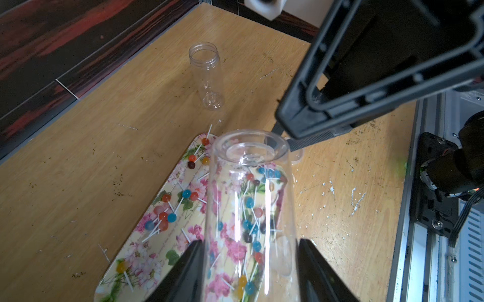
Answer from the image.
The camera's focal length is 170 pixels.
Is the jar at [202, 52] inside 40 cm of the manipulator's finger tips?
Yes
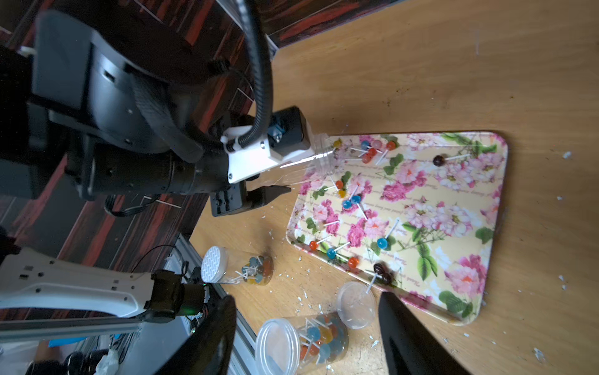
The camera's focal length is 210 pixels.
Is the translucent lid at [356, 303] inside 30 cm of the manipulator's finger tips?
Yes
